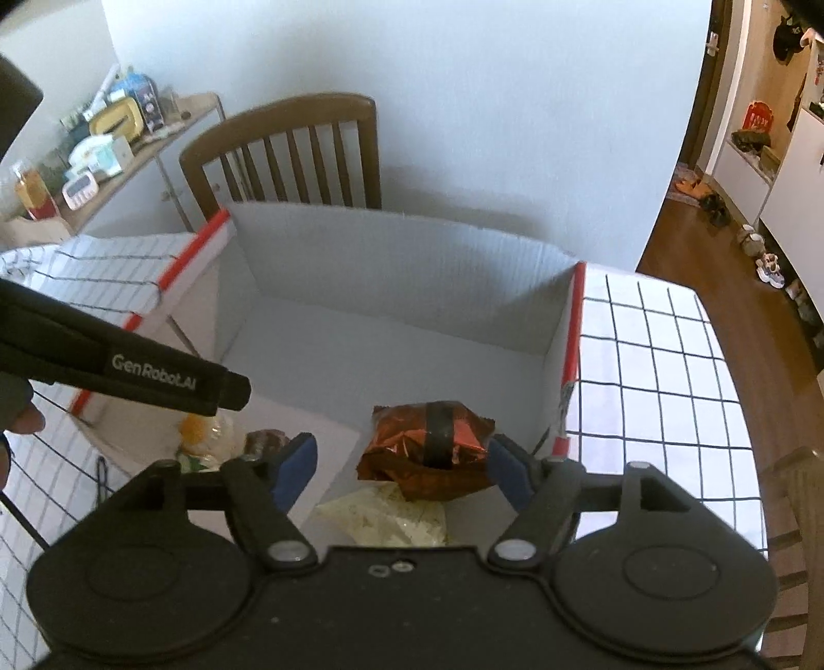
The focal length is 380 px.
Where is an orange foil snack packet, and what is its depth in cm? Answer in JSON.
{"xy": [430, 447], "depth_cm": 19.6}
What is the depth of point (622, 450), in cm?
25.2
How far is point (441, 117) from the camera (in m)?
0.850
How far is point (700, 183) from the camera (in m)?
1.807
